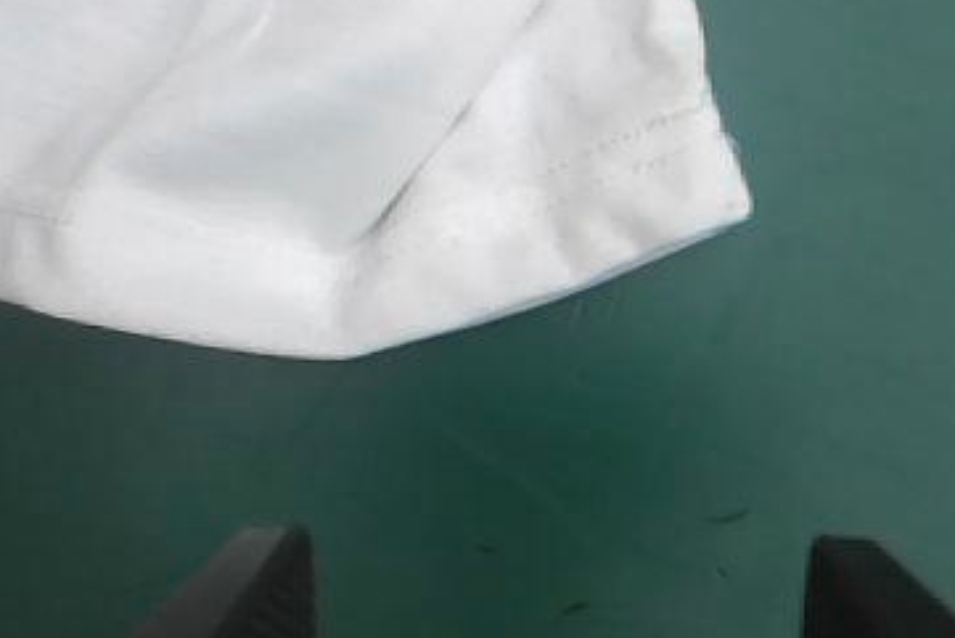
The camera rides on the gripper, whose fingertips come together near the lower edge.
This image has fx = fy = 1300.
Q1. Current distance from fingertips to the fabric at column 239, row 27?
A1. About 0.136 m.

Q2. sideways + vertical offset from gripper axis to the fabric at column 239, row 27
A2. Left: 0.053 m, up: 0.035 m.

